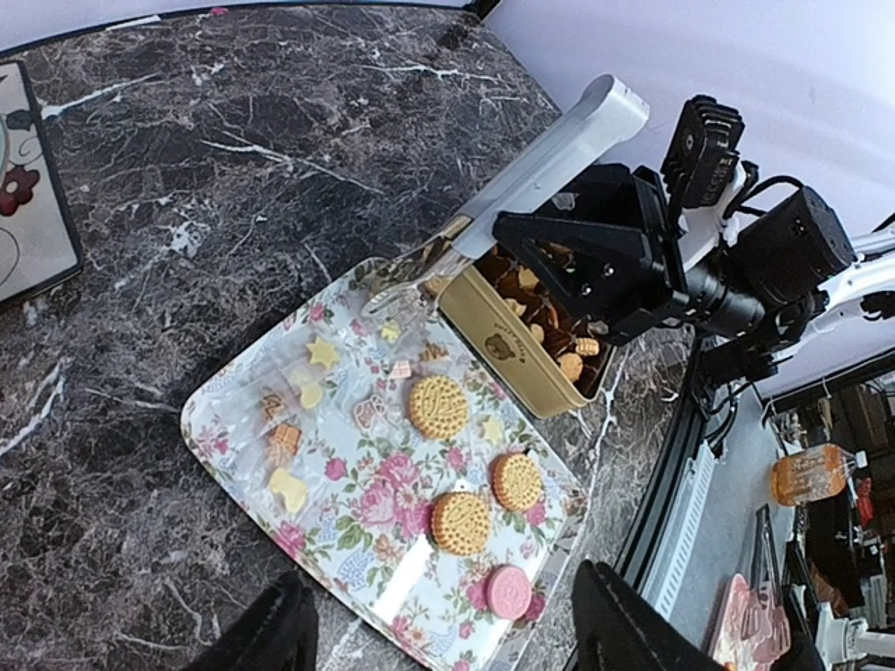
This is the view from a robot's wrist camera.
Relative to the flower-patterned tray at [374, 475], the gripper is on the right.
Seen from the camera, the offset of the flower-patterned tray at [374, 475] from the golden cookie at [439, 406] is 4.4 cm left, 4.2 cm down and 4.1 cm back.
